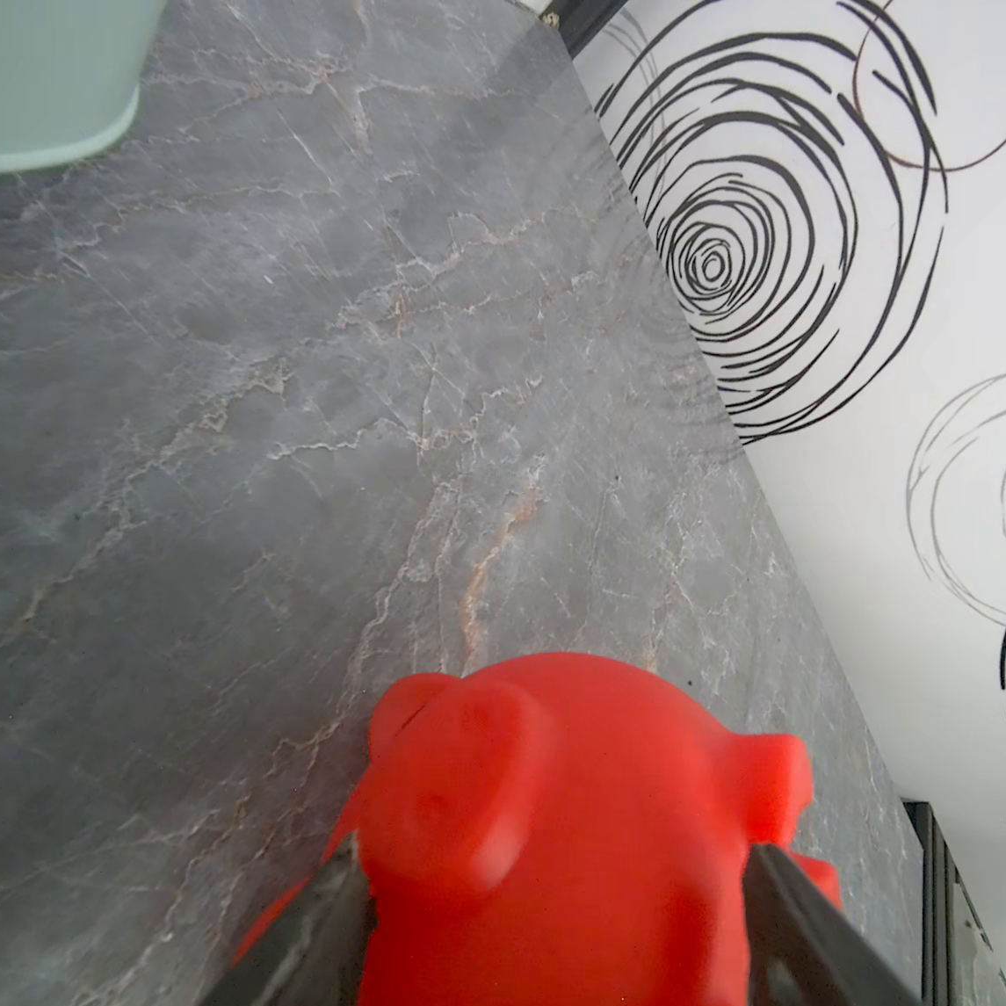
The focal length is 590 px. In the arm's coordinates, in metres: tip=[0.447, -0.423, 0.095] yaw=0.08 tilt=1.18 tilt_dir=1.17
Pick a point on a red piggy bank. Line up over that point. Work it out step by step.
Red piggy bank: at (560, 810)
Spot straight below the gripper: (552, 867)
Gap right in the picture ≈ 0.001 m
Gap up in the picture ≈ 0.007 m
Picture right, in the arm's axes = (cos(yaw), sin(yaw)) = (cos(0.08), sin(0.08)) = (0.997, 0.080)
Picture up, in the arm's axes = (-sin(yaw), cos(yaw)) = (-0.080, 0.997)
Move = gap right · picture right + gap up · picture up = 0.001 · (0.997, 0.080) + 0.007 · (-0.080, 0.997) = (0.000, 0.007) m
Goal = tip + move = (0.447, -0.423) + (0.000, 0.007) = (0.447, -0.416) m
Distance to move = √(0.000² + 0.007²) = 0.007 m
Already lined up (within 0.02 m)? 0.007 < 0.02, so yes
